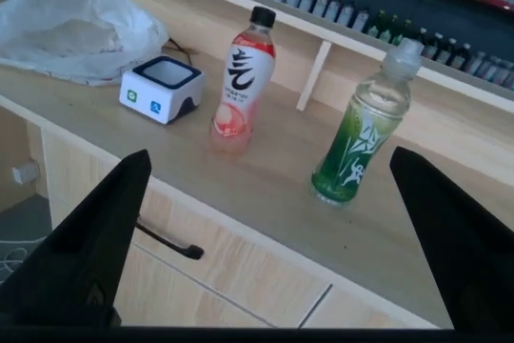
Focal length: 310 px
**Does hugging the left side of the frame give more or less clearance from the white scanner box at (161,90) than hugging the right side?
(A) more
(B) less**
B

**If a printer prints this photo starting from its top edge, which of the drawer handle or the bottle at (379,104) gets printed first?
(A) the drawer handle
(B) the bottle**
B

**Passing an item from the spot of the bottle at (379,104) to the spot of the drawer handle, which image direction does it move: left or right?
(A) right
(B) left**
B

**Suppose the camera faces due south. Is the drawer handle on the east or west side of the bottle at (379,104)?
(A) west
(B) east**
B

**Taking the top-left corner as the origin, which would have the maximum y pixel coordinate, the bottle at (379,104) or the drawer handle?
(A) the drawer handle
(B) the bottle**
A

